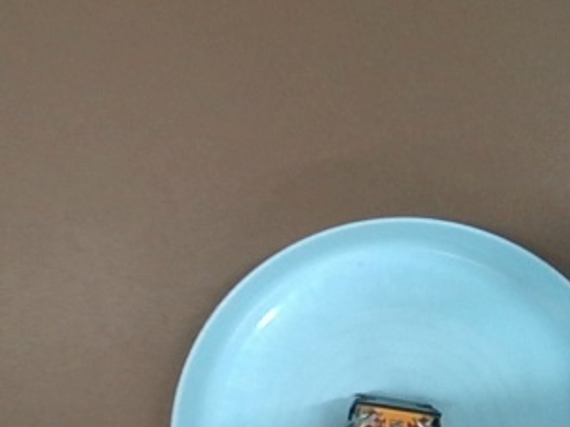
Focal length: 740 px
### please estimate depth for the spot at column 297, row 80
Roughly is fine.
About 0.32 metres.

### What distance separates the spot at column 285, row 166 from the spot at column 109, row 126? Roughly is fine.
About 0.08 metres.

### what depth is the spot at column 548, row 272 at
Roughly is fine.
About 0.29 metres.

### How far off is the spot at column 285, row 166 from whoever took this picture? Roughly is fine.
About 0.32 metres.

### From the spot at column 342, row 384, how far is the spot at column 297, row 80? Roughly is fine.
About 0.13 metres.

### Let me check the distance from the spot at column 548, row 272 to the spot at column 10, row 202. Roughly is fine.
About 0.23 metres.

